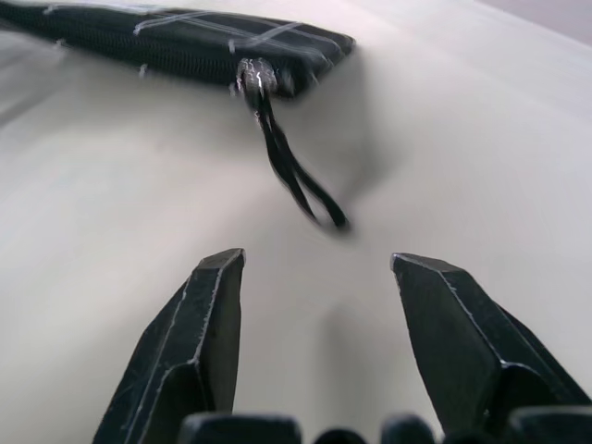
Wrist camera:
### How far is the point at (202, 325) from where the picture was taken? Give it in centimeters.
6.3 cm

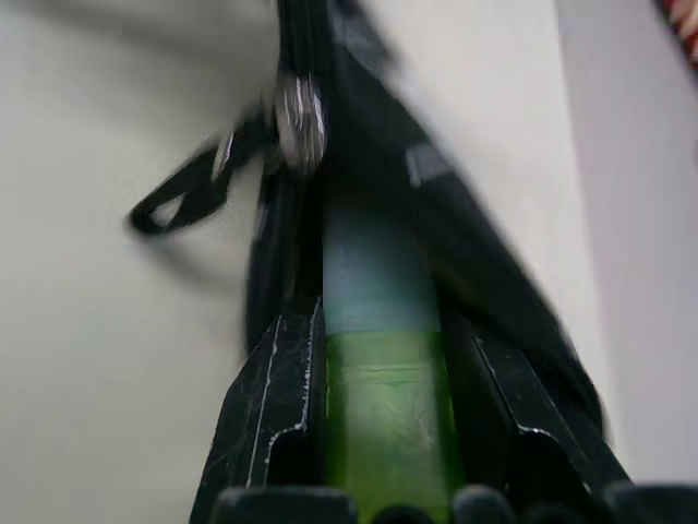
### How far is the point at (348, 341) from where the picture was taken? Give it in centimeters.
8.2 cm

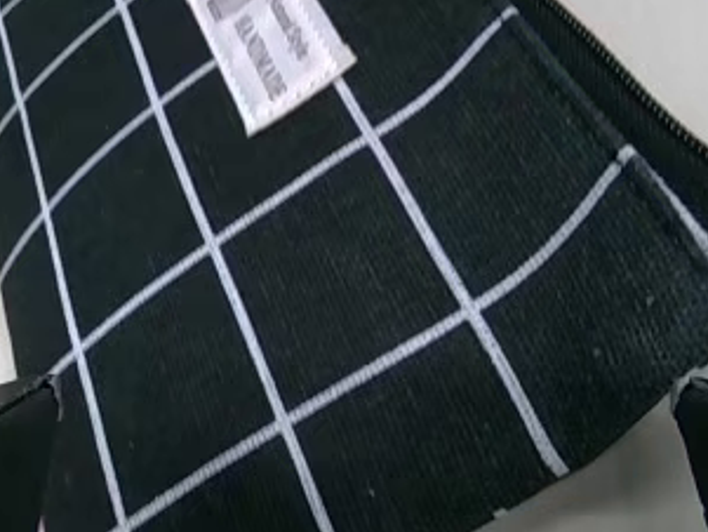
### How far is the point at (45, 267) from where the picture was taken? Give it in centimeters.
18.3 cm

